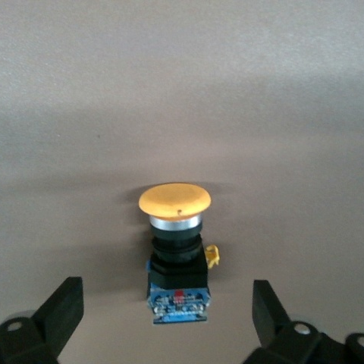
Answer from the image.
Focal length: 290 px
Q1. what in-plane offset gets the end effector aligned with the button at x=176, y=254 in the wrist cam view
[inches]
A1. About 0.2 in right and 1.0 in up.

